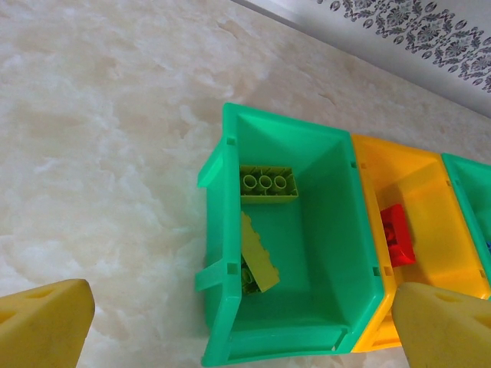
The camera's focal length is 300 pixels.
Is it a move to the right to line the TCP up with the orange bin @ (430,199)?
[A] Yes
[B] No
A
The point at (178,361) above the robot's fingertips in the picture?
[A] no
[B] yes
A
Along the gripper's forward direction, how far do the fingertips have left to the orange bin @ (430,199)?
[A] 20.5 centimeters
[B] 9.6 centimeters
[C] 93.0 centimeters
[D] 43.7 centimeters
A
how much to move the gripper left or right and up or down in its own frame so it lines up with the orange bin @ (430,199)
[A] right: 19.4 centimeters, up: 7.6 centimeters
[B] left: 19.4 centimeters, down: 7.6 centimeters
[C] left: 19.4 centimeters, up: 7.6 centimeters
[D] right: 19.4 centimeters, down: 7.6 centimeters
D
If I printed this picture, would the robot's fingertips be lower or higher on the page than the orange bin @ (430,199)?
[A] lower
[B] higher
A
